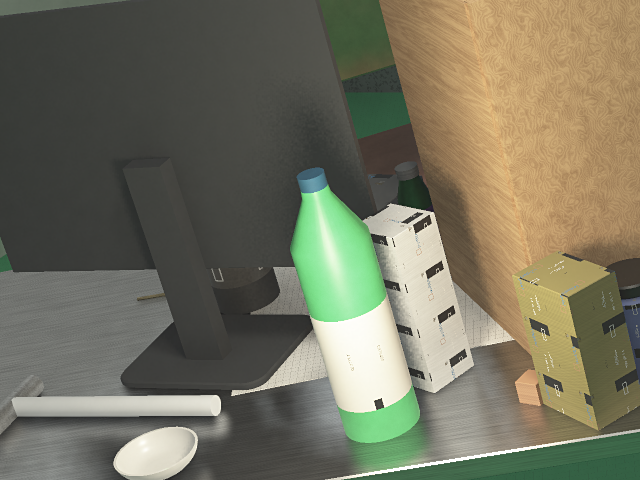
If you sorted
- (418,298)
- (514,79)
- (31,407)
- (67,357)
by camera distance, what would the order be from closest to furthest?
(514,79) < (418,298) < (31,407) < (67,357)

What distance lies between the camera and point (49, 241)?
2248 millimetres

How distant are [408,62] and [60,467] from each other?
633mm

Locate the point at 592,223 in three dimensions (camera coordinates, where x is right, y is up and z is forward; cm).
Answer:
(29.6, 1.8, 188.0)

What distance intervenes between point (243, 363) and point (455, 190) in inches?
13.61

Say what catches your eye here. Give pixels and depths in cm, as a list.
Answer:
- monitor (174, 160): 208.6 cm
- bowl (157, 454): 201.2 cm

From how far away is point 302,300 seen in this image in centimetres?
229.1

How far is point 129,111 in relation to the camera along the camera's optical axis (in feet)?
6.83

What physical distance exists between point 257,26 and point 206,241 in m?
0.31

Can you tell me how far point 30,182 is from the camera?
221.2 cm

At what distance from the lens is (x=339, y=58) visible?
3598 millimetres

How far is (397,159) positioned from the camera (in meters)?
3.52

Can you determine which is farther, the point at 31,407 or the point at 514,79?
the point at 31,407

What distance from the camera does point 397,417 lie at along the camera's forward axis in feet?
6.26

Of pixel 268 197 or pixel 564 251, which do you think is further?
pixel 268 197

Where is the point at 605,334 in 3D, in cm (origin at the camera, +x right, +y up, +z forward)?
(29.5, -9.8, 179.1)

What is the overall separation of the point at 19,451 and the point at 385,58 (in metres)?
1.70

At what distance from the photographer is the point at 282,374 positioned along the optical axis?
2117 mm
